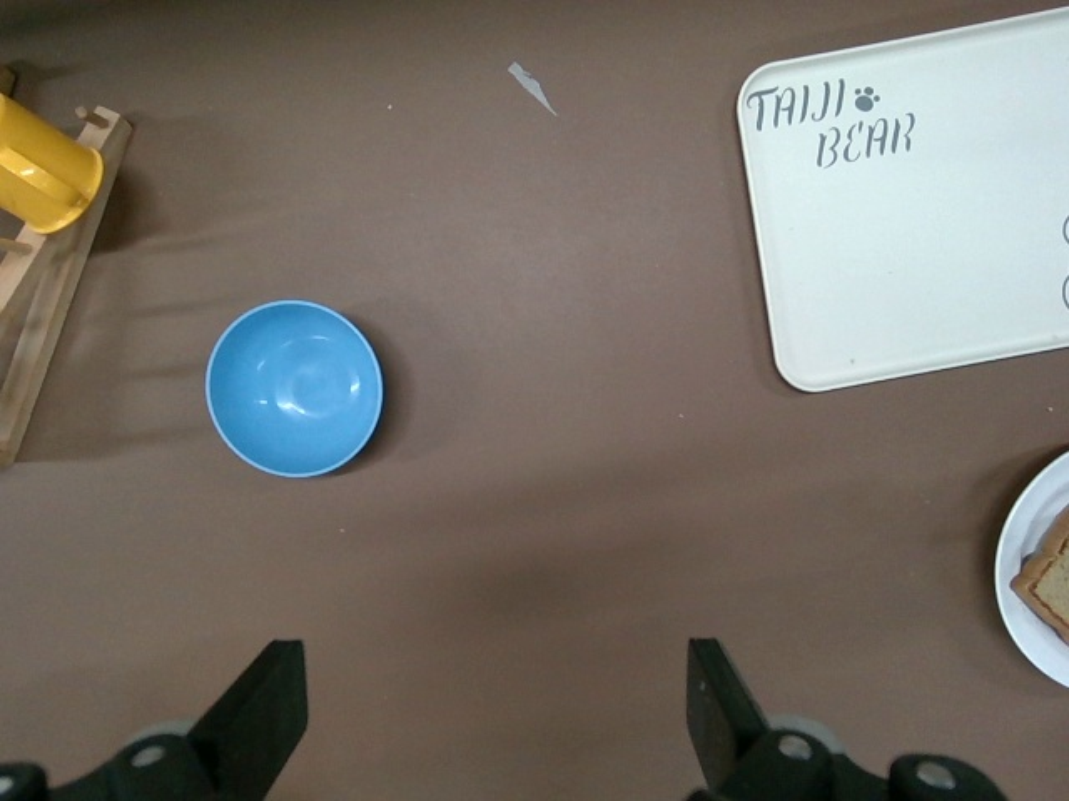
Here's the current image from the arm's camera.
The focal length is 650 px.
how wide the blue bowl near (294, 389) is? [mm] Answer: 131 mm
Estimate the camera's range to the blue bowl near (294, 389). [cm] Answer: 52.4 cm
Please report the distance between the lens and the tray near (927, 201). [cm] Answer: 52.0 cm
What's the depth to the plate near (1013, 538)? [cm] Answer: 52.0 cm
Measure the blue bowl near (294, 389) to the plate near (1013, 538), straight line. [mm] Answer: 595 mm
